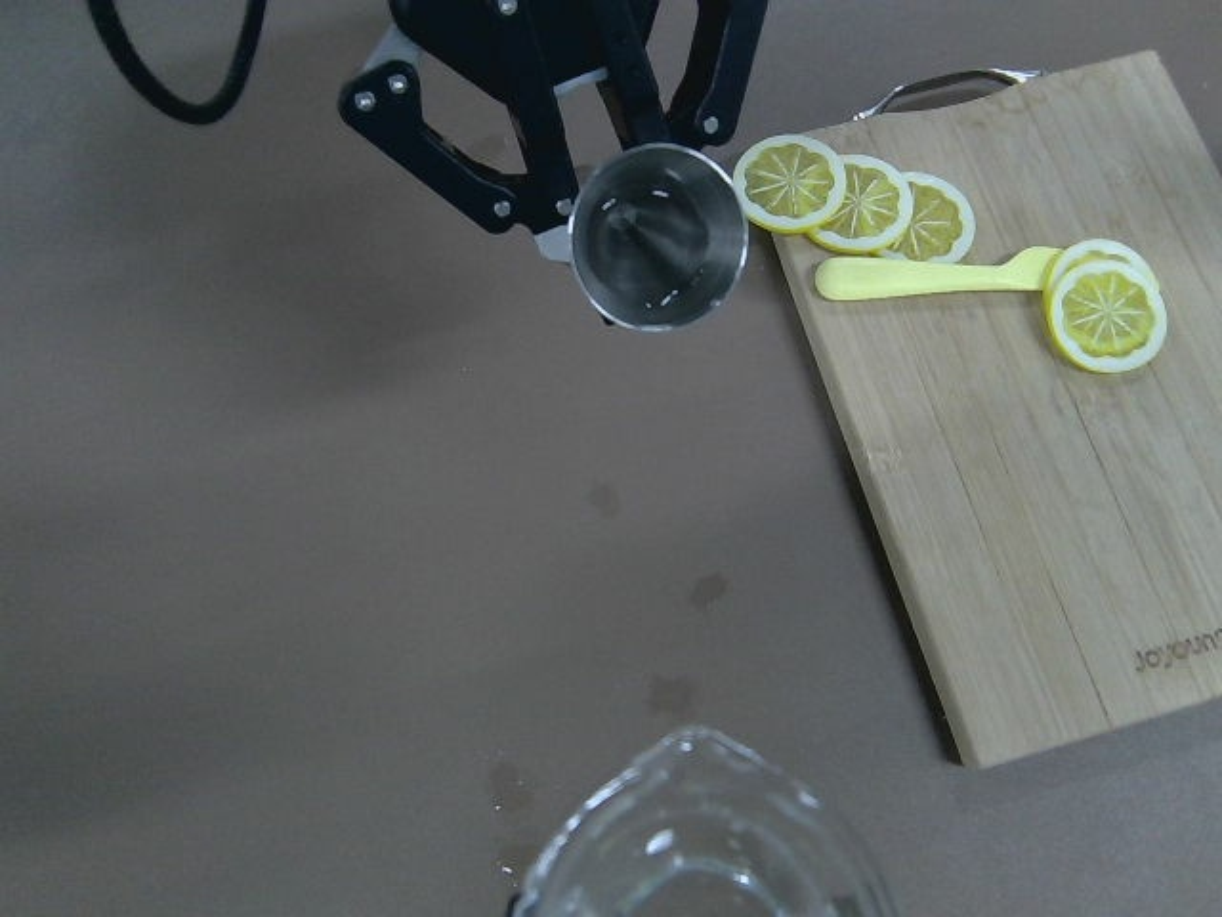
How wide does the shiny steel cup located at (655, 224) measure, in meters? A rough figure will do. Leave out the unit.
0.05

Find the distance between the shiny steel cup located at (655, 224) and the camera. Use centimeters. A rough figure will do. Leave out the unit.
25

